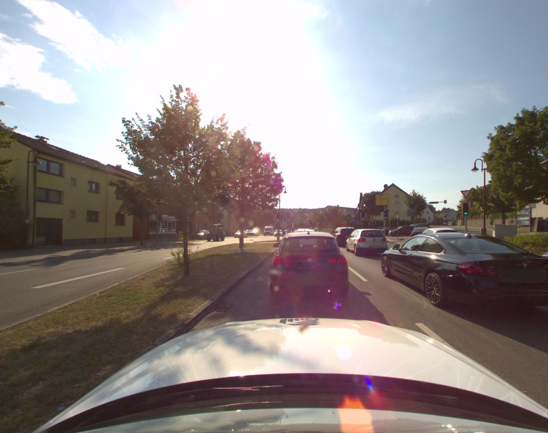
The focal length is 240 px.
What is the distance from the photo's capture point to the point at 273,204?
16966 millimetres

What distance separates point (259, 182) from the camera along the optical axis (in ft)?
51.1

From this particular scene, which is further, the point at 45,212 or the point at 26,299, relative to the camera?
the point at 45,212

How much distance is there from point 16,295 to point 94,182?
2178 cm

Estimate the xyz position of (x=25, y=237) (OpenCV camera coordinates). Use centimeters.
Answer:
(-1755, 152, 1901)

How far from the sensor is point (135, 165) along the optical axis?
6.22 m

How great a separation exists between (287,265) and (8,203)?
2307 cm

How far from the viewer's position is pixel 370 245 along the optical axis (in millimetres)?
12122

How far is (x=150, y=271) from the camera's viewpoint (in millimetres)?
8439

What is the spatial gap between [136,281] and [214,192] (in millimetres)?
3195

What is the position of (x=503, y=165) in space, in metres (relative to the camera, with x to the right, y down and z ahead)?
(12.95, -2.86, 12.61)

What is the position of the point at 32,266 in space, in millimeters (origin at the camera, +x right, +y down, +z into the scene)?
(-10526, 2191, 11654)

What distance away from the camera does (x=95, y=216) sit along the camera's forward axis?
25041mm

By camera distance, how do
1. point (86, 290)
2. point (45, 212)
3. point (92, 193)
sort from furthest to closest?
point (92, 193), point (45, 212), point (86, 290)

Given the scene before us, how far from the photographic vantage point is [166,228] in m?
37.3

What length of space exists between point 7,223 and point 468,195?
3974 cm

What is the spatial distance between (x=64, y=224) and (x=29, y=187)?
3647mm

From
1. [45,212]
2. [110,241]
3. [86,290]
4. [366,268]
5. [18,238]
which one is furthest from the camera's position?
[110,241]

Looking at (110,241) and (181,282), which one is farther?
(110,241)

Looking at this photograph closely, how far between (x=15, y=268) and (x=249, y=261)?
9.73 metres

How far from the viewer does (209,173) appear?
24.9 feet

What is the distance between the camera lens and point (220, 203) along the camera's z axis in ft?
55.3

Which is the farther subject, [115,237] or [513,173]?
[115,237]
